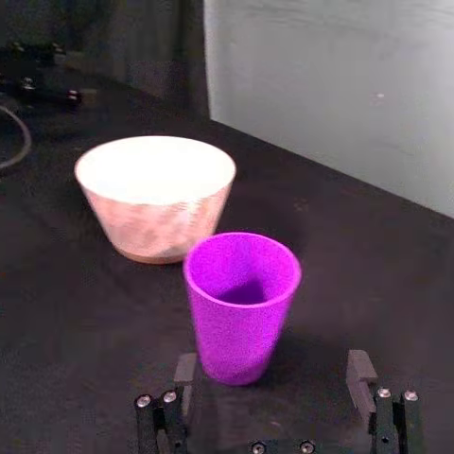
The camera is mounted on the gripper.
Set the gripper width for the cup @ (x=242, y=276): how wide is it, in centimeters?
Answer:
5.7 centimeters
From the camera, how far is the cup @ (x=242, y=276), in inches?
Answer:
9.8 inches
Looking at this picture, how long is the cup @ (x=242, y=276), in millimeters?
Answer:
93 millimeters
